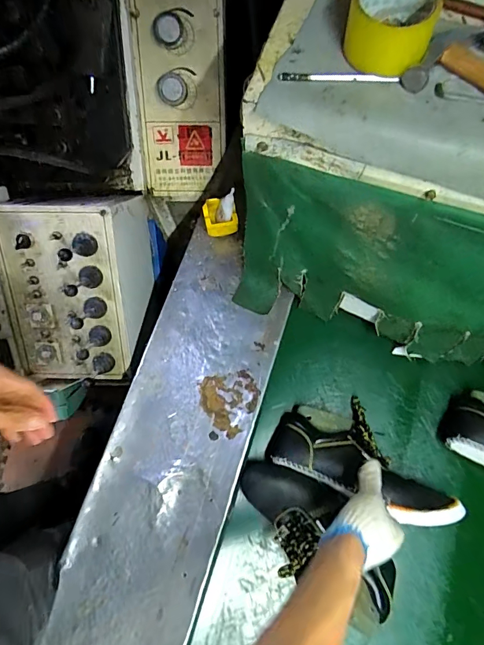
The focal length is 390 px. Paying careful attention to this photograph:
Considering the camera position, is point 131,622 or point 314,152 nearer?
point 314,152

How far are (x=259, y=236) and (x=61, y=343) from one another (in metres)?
0.446

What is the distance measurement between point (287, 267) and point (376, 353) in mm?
241

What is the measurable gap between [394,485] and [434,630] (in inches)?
9.06

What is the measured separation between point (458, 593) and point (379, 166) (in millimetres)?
658

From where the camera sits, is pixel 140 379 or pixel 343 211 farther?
pixel 140 379

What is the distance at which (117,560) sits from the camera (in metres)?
0.616

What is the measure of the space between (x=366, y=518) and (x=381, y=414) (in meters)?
0.263

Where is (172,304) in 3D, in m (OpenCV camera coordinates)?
(-0.130, -0.035, 0.734)

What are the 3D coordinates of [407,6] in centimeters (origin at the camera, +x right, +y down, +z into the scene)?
(18.3, -35.1, 41.9)

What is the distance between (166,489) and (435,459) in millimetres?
459

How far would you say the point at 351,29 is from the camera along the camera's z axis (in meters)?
0.409

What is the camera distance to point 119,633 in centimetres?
58.2

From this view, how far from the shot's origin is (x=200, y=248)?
0.763m

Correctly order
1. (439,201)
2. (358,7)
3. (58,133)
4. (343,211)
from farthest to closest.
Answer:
(58,133), (343,211), (439,201), (358,7)

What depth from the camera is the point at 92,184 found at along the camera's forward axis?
0.855 m

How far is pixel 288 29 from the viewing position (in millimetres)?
445

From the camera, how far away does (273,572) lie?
633 millimetres

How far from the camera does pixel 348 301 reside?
2.283ft

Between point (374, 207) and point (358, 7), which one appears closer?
point (358, 7)

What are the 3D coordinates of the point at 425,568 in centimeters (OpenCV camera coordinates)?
(29.6, 39.4, 62.6)

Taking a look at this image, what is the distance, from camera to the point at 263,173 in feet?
1.693

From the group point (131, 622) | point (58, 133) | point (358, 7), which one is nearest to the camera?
point (358, 7)
